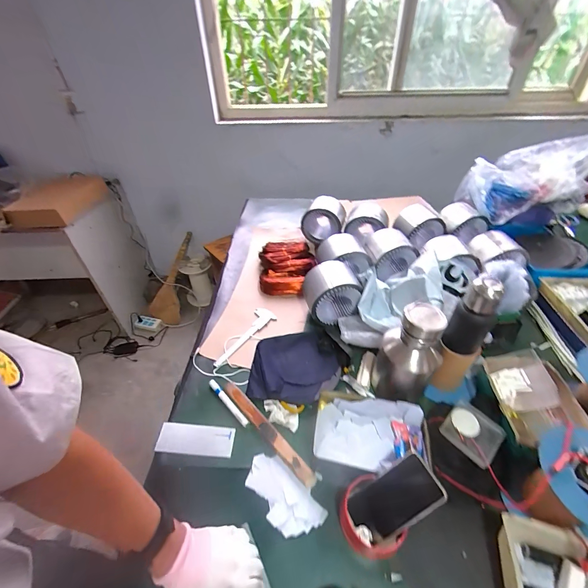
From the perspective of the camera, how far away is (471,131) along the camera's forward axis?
160.3cm

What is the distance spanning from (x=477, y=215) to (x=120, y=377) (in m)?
1.920

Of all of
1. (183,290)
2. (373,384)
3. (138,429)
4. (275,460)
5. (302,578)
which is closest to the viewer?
(302,578)

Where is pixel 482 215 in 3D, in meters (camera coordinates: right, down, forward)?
(0.667, -0.276, 1.066)

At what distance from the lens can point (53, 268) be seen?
1735 mm

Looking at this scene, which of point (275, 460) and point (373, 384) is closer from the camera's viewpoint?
point (275, 460)

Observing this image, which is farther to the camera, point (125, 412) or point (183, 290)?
point (183, 290)

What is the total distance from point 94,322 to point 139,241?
602 millimetres

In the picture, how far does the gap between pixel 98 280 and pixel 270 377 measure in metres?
1.514

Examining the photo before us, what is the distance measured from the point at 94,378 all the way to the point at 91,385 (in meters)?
0.047

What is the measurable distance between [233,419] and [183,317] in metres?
1.426

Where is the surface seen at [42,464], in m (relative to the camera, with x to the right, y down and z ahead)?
(-0.251, 0.170, 0.302)

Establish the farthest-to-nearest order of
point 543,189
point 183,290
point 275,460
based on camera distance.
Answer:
point 183,290 > point 543,189 > point 275,460

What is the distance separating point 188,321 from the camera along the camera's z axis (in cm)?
194.3

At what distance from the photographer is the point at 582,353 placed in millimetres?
643

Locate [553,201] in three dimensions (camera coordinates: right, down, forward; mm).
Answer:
(870, -310, 1010)

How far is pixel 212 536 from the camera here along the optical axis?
0.446 meters

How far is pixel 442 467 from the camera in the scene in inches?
22.85

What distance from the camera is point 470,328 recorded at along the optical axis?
1.949 ft

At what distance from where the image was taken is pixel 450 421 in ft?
2.046

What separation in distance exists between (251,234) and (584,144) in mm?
1190

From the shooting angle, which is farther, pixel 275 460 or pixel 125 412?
pixel 125 412

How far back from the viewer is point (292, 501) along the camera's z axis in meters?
0.547
